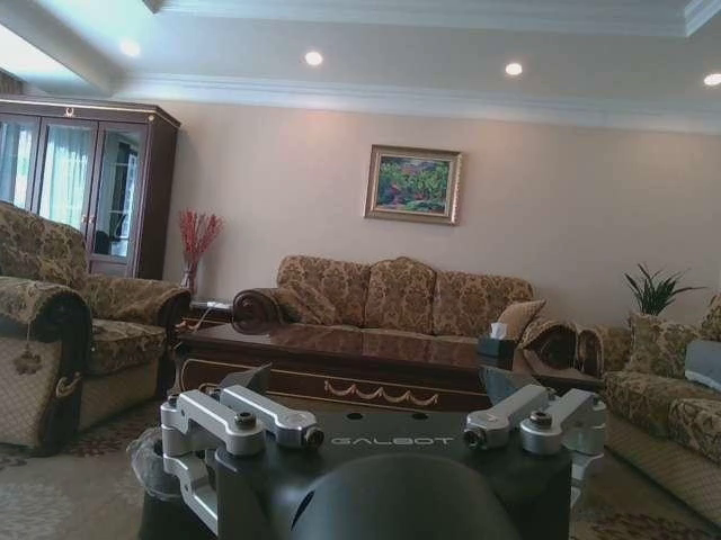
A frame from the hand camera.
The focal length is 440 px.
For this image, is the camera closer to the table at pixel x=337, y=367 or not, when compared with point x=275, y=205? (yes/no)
yes
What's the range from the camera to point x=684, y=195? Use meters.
roughly 3.59m
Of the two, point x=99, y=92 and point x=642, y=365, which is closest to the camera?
point x=642, y=365
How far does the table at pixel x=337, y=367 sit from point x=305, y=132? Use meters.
roughly 2.72m
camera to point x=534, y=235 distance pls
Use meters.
roughly 3.69m
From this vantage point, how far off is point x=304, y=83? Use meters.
roughly 3.87m
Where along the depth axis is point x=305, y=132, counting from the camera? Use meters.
roughly 3.90m
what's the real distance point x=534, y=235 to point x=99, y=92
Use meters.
roughly 4.10m
